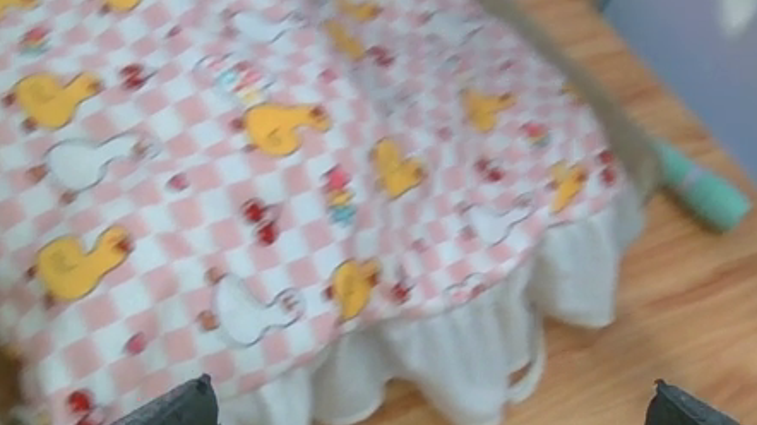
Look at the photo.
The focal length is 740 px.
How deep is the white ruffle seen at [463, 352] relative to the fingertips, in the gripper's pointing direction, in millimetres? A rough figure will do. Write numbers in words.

Two hundred four millimetres

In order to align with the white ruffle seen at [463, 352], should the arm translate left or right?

Right

